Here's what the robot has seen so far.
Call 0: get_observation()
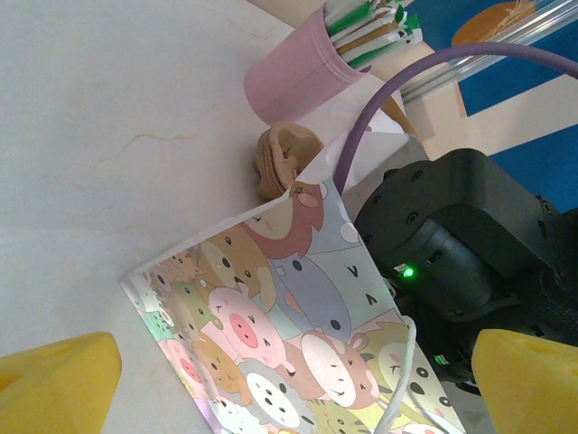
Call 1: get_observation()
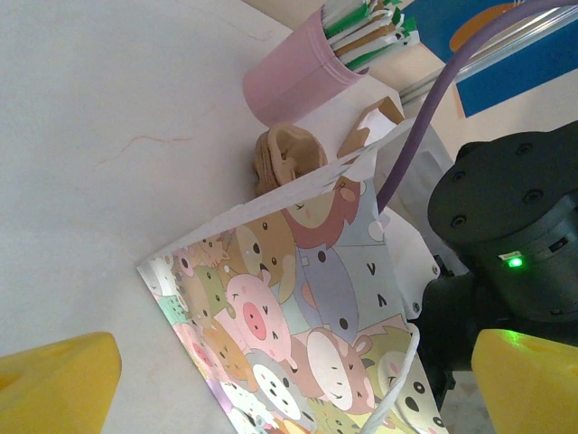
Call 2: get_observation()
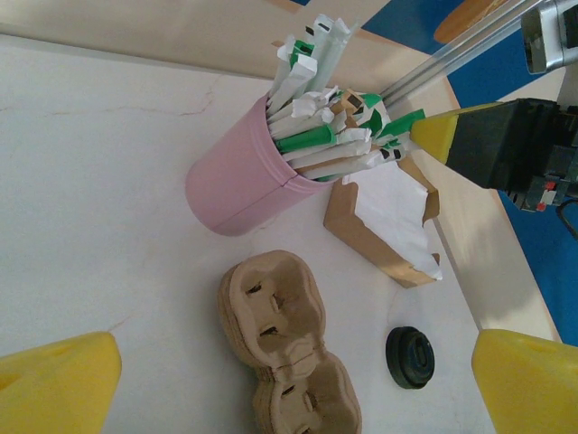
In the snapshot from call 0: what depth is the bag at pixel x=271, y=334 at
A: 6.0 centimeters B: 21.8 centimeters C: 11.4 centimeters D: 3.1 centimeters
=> B
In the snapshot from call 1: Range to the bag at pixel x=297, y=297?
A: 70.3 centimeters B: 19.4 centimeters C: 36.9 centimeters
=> B
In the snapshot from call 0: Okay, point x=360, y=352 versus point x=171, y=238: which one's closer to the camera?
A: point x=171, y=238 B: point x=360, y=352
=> B
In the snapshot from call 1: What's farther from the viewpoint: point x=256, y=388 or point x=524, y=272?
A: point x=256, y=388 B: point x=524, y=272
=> A
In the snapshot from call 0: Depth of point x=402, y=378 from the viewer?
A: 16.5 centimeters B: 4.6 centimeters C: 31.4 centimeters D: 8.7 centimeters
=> A
